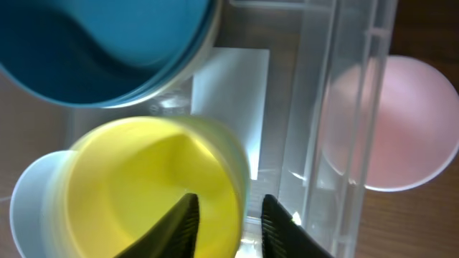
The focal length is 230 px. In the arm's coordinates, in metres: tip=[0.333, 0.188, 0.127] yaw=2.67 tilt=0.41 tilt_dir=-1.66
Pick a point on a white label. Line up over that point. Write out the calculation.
White label: pixel (229, 93)
Where the gripper would land: (249, 159)
Offset right in the image ≈ -0.019 m
Offset up in the image ≈ 0.062 m
Image right, in the arm's axes = (cos(yaw), sin(yaw)) = (cos(2.67), sin(2.67)) = (-0.891, 0.454)
Image up, in the arm's axes = (-sin(yaw), cos(yaw)) = (-0.454, -0.891)
Move = offset right × image right + offset up × image up = -0.019 × (-0.891, 0.454) + 0.062 × (-0.454, -0.891) = (-0.011, -0.064) m
Goal = tip + move = (0.333, 0.188) + (-0.011, -0.064) = (0.322, 0.124) m
Distance to move = √((-0.011)² + (-0.064)²) = 0.065 m
Already lined up (within 0.02 m)? 0.065 ≥ 0.02, so no
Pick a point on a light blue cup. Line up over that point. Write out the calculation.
Light blue cup: pixel (29, 197)
Where the gripper would land: (249, 159)
Offset right in the image ≈ -0.187 m
Offset up in the image ≈ -0.031 m
Image right, in the arm's axes = (cos(yaw), sin(yaw)) = (cos(2.67), sin(2.67)) = (-0.891, 0.454)
Image up, in the arm's axes = (-sin(yaw), cos(yaw)) = (-0.454, -0.891)
Move = offset right × image right + offset up × image up = -0.187 × (-0.891, 0.454) + (-0.031) × (-0.454, -0.891) = (0.181, -0.057) m
Goal = tip + move = (0.333, 0.188) + (0.181, -0.057) = (0.514, 0.131) m
Distance to move = √(0.181² + (-0.057)²) = 0.190 m
Already lined up (within 0.02 m)? 0.190 ≥ 0.02, so no
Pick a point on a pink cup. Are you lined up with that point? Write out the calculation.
Pink cup: pixel (391, 125)
Where the gripper would land: (249, 159)
Offset right in the image ≈ 0.125 m
Offset up in the image ≈ 0.033 m
Image right, in the arm's axes = (cos(yaw), sin(yaw)) = (cos(2.67), sin(2.67)) = (-0.891, 0.454)
Image up, in the arm's axes = (-sin(yaw), cos(yaw)) = (-0.454, -0.891)
Move = offset right × image right + offset up × image up = 0.125 × (-0.891, 0.454) + 0.033 × (-0.454, -0.891) = (-0.126, 0.027) m
Goal = tip + move = (0.333, 0.188) + (-0.126, 0.027) = (0.207, 0.215) m
Distance to move = √((-0.126)² + 0.027²) = 0.129 m
Lined up (within 0.02 m)? 0.129 ≥ 0.02, so no
